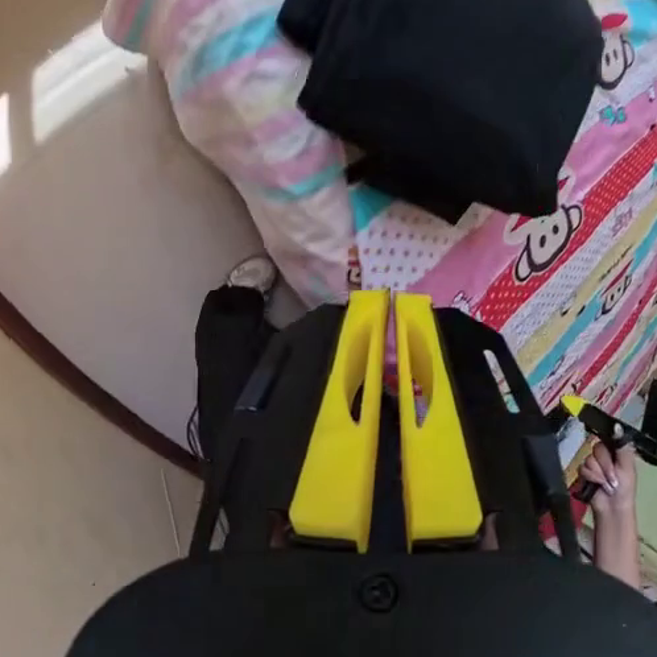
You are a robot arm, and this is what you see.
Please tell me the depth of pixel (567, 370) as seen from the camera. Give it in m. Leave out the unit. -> 0.913
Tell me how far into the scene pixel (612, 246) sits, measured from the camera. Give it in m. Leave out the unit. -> 0.718
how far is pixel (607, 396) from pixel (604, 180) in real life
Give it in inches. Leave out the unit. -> 42.4
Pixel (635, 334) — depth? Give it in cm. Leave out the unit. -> 111.8
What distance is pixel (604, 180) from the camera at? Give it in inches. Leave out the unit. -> 23.4
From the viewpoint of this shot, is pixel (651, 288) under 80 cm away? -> No
